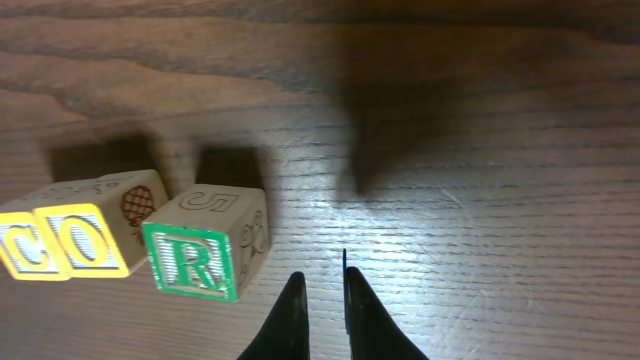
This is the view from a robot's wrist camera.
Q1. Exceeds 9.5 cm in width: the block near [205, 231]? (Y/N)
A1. N

